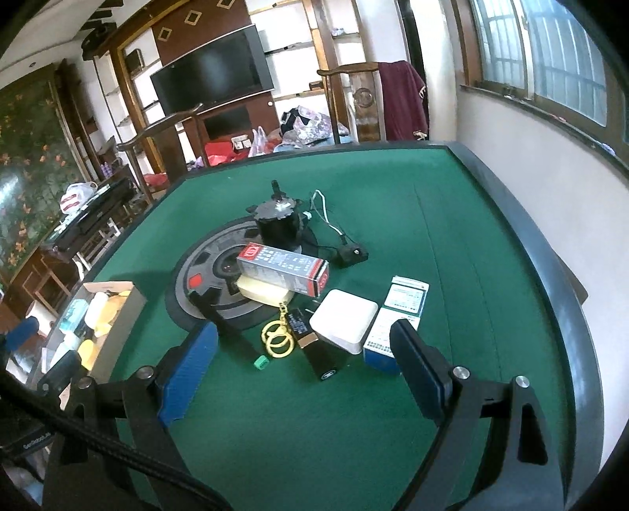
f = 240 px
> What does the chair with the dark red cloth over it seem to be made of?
Wood
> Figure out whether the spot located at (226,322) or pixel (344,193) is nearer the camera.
spot located at (226,322)
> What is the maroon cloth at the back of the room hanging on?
The maroon cloth is hanging on the back of a wooden chair.
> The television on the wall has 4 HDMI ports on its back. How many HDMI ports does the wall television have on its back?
The wall television has 4 HDMI ports on its back.
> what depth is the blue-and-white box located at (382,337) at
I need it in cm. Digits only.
16.7
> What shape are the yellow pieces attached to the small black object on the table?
Round rings
